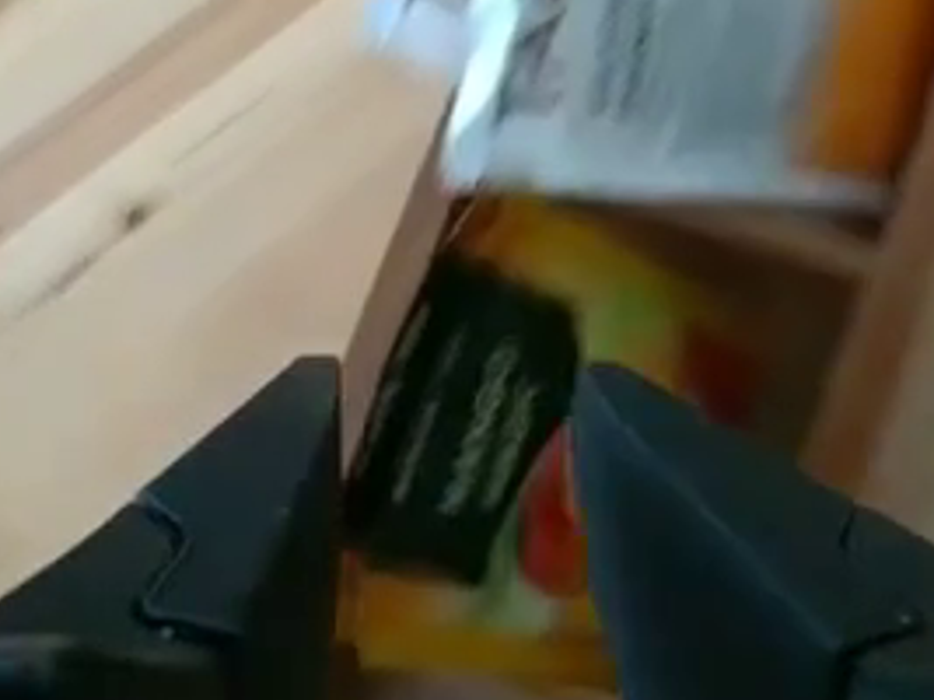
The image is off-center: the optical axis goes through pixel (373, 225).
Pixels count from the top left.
**Question:** What are the camera-frame x, y, z coordinates of the small dark sachet, in centimeters? The axes are x right, y down, z forward.
**Answer:** [1.3, 2.9, 16.2]

